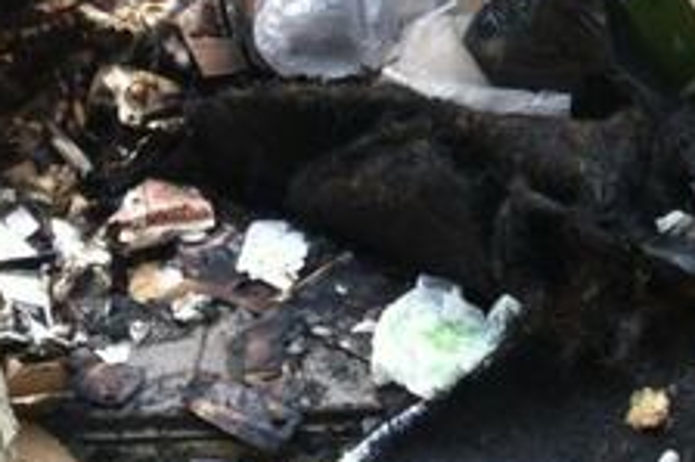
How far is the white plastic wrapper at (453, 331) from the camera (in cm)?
307.4
